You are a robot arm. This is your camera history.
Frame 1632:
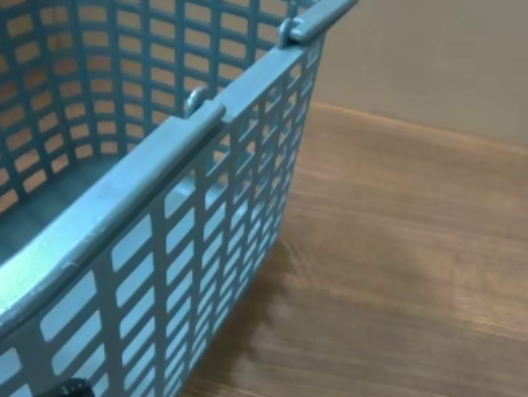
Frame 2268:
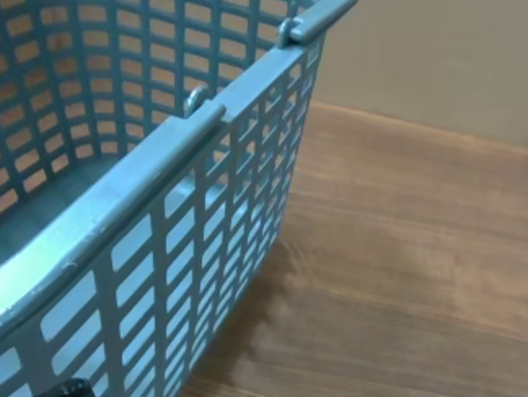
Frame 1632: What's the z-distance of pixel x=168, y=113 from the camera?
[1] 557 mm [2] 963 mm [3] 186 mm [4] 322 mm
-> [1]
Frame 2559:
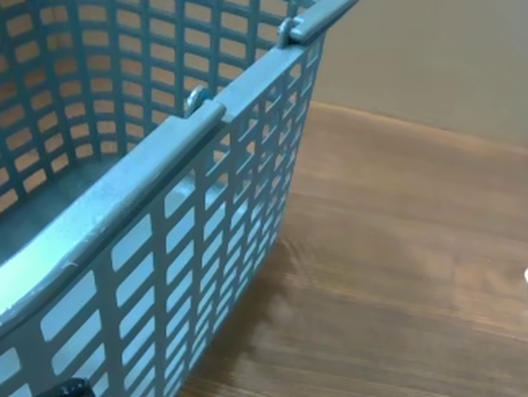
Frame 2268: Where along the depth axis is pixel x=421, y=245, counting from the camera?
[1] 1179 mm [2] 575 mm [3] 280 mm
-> [2]
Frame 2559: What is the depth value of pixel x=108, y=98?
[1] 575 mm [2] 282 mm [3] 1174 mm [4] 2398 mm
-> [1]
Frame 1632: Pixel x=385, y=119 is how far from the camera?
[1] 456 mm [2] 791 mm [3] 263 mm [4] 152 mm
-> [2]
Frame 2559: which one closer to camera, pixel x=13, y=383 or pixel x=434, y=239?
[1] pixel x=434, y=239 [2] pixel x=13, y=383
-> [2]
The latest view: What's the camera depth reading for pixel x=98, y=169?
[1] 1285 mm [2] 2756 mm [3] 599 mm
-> [3]
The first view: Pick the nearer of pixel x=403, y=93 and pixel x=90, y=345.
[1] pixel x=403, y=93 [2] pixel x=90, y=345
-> [2]
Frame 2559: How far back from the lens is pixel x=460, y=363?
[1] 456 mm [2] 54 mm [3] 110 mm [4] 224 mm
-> [1]
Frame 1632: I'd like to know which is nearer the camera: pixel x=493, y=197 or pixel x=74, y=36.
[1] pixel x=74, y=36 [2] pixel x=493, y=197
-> [1]
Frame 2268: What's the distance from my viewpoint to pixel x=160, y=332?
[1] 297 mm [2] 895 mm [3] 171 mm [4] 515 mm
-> [1]
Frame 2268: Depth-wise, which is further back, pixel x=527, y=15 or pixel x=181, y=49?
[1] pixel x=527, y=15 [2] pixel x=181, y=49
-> [1]
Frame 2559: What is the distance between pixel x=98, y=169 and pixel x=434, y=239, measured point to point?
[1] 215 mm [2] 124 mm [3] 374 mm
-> [3]
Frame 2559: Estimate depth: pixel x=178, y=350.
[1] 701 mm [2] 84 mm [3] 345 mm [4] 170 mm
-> [3]
